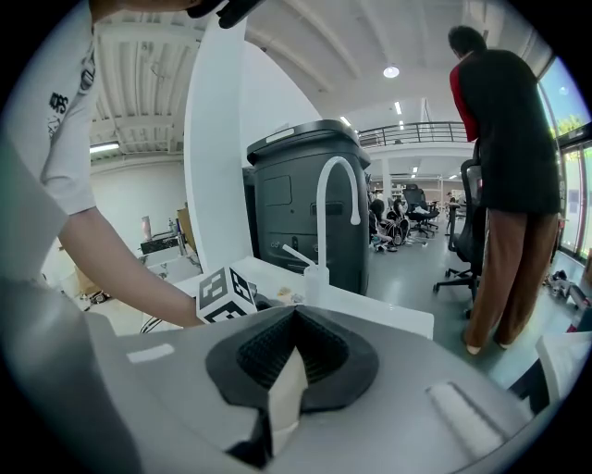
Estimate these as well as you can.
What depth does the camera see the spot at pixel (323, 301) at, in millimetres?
I'd say 297 millimetres.
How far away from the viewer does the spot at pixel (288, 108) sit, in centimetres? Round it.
The depth is 176 centimetres.
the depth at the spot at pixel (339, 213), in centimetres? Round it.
Close to 51 centimetres.
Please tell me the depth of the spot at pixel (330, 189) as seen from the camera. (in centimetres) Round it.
Roughly 50 centimetres.
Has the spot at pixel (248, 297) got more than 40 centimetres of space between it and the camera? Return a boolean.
false
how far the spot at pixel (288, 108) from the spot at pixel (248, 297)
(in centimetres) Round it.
Around 265 centimetres.
